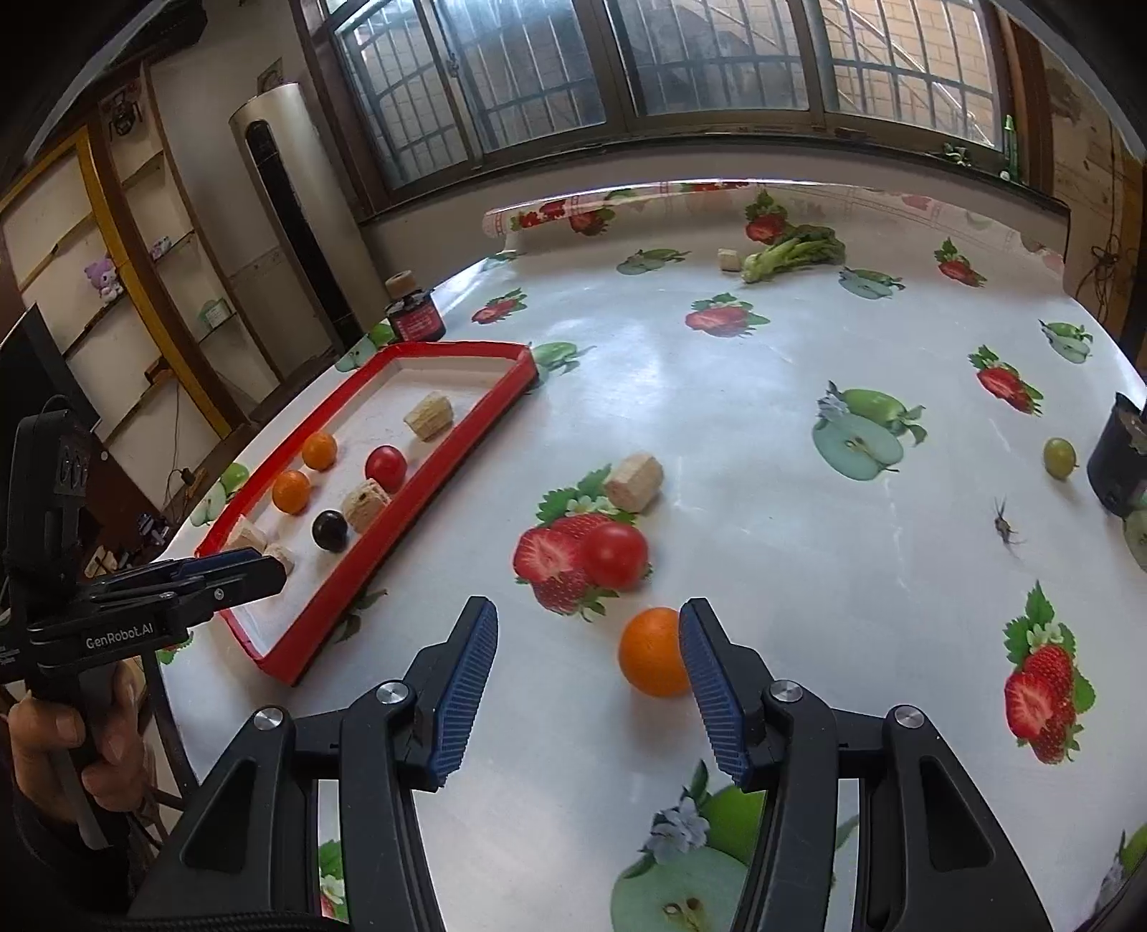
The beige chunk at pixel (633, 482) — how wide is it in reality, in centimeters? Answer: Around 3.4 cm, I'd say.
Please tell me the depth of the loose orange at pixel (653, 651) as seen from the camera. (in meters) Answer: Estimated at 0.157 m.
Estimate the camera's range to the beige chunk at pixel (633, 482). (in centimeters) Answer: It's 22.4 cm away.
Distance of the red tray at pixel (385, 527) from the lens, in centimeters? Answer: Roughly 24.5 cm from the viewpoint.
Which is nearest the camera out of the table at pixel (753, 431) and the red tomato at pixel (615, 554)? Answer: Should be the red tomato.
